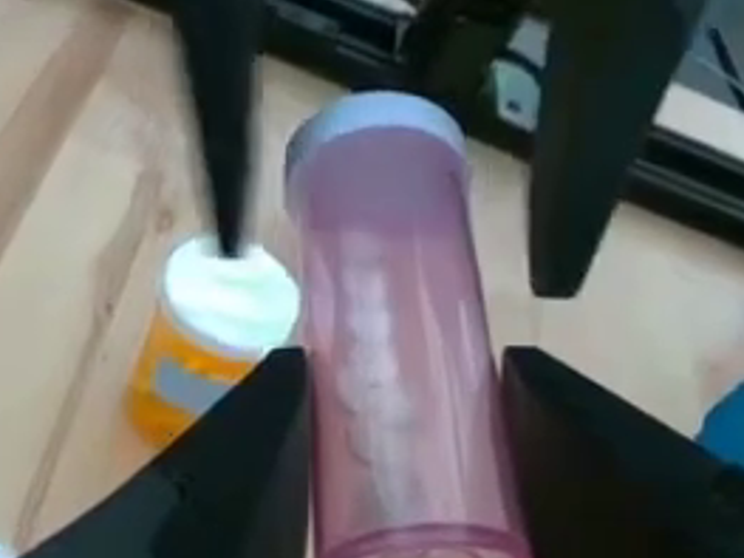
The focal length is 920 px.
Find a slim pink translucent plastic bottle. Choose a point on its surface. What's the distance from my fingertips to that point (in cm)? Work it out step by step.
Where the fingertips would meet: at (402, 382), depth ≈ 10.9 cm
Slim pink translucent plastic bottle: at (417, 519), depth ≈ 8.8 cm
Ahead = object depth − fingertip depth = 8.8 − 10.9 = -2.1 cm
Right of the fingertips ≈ -0.1 cm
Down from the fingertips ≈ 1.0 cm
Total distance = √(ahead² + right² + down²) = √((-2.1)² + (-0.1)² + 1.0²) = 2.3 cm
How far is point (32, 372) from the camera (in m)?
0.318
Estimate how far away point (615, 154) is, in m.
0.116
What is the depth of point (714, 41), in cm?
308.6
